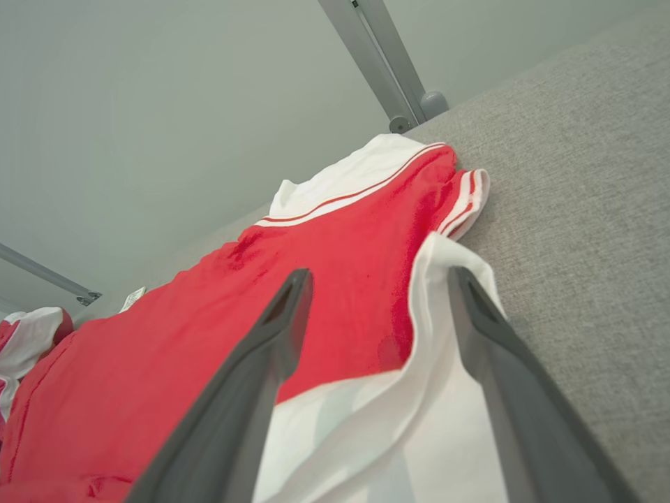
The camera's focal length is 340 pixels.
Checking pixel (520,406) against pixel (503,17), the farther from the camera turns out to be pixel (503,17).
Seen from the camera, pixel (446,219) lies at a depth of 15.6cm.
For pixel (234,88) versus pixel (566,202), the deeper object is pixel (234,88).
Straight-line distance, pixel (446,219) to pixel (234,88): 47.4cm.
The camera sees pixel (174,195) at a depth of 67.9cm.
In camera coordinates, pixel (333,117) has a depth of 53.6cm.
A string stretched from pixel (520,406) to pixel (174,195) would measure 71.6cm.
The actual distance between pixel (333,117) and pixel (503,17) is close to 26.6cm.
